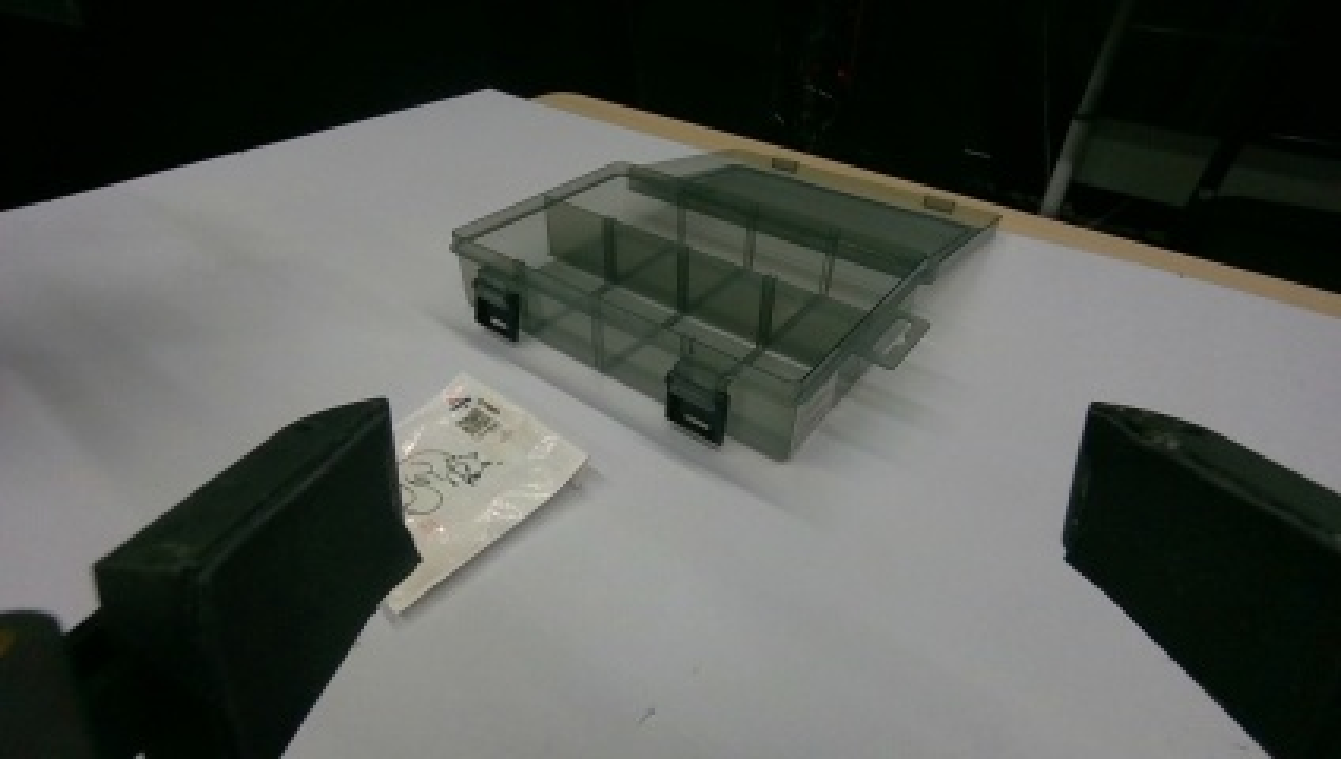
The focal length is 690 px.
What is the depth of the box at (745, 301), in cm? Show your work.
True size ≈ 22.2 cm
Edge pixels: (457, 232), (916, 342)
Apparent size = sqrt((916 - 457)^2 + (342 - 232)^2) = 472 px
Depth = focal length * true size / apparent size = 690 * 22.2 / 472 = 32.5 cm
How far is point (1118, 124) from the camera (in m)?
1.421
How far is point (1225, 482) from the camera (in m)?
0.066
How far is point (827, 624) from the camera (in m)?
0.216
